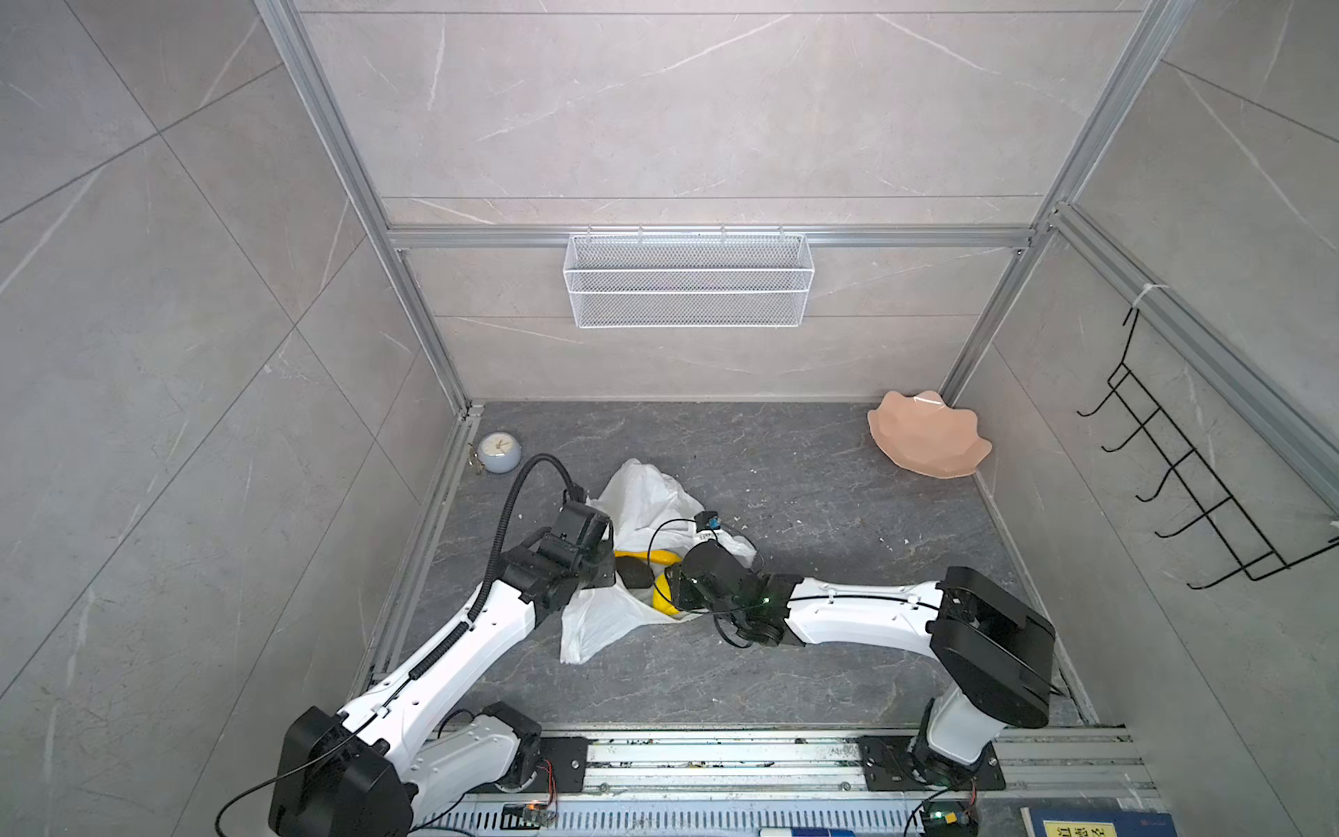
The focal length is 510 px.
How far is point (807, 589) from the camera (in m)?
0.609
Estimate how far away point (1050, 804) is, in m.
0.714
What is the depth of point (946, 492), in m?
1.063
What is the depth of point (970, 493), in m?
1.074
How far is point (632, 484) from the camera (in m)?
0.881
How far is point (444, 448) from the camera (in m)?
1.209
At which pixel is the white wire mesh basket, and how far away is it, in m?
(773, 287), 0.896 m
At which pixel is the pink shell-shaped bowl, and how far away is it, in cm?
(930, 437), 114.1 cm
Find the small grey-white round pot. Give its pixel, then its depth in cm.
(496, 451), 108.1 cm
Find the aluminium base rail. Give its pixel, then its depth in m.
(662, 765), 0.761 m
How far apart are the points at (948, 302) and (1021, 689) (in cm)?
84.0
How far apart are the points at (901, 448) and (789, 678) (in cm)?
56.8
